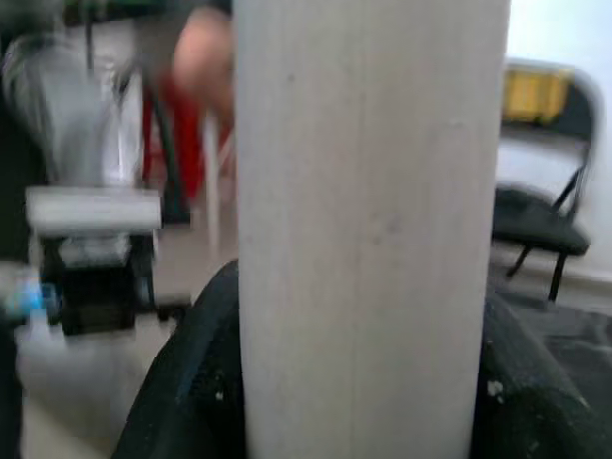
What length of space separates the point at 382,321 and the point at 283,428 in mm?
21

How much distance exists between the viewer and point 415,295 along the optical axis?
0.174 feet

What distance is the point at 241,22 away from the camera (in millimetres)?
58

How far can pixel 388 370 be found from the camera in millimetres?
54

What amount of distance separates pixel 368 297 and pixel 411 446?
0.023m

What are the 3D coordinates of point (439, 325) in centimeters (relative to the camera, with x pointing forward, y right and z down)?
(5.5, 1.8, 1.3)

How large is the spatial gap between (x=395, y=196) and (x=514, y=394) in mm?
33

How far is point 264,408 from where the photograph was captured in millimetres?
58

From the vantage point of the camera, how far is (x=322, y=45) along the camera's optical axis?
0.052 meters

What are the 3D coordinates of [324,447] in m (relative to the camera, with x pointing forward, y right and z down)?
(0.057, 0.003, 0.031)

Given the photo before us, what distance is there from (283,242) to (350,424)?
2.7 cm

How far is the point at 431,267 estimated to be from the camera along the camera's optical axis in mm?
53

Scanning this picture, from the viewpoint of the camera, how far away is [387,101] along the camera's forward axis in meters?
0.052

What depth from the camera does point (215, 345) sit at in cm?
6.2

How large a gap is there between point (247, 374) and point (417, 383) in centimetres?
2.4

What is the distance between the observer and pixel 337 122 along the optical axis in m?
0.052

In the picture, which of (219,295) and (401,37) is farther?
(219,295)

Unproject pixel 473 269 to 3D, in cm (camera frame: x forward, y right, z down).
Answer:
(5.7, 2.3, 0.6)
